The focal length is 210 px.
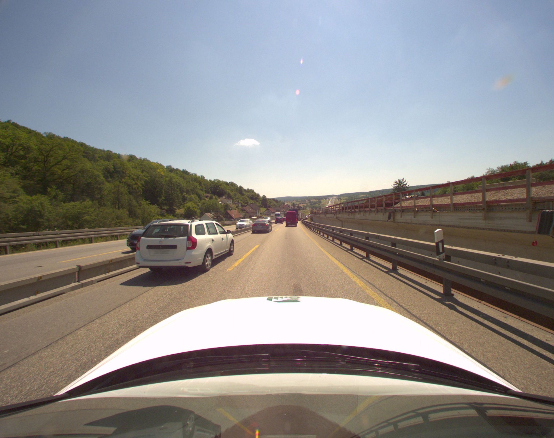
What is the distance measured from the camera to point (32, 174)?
53.4 m

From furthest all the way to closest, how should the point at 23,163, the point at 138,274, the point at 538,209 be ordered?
the point at 23,163, the point at 538,209, the point at 138,274

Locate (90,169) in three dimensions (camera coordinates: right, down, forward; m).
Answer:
(-50.65, -12.81, 55.29)

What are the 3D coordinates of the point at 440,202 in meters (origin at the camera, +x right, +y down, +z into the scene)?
(11.11, -1.03, 14.41)

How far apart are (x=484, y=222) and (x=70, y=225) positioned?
234 feet

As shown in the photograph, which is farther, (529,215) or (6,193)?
(6,193)

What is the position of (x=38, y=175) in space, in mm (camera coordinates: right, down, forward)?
(-58035, -9852, 49545)

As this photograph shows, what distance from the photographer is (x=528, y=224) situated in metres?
7.84

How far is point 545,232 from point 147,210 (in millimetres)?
78386

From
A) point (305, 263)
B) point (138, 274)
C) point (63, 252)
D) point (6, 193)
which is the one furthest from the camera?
point (6, 193)

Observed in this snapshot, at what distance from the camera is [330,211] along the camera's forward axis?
42.7 meters

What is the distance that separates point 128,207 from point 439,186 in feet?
241

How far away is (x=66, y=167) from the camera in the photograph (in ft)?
179

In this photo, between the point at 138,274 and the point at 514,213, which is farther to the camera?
the point at 514,213

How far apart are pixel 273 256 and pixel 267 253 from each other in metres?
0.83

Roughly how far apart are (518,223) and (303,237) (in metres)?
11.6

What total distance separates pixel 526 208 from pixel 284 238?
1194cm

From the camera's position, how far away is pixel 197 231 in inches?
223

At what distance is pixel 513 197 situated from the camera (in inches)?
386

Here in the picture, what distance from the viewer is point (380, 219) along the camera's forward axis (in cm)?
1967

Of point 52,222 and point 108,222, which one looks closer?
point 52,222

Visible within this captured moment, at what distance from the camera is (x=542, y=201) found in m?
7.40

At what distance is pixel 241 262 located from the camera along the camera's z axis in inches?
284
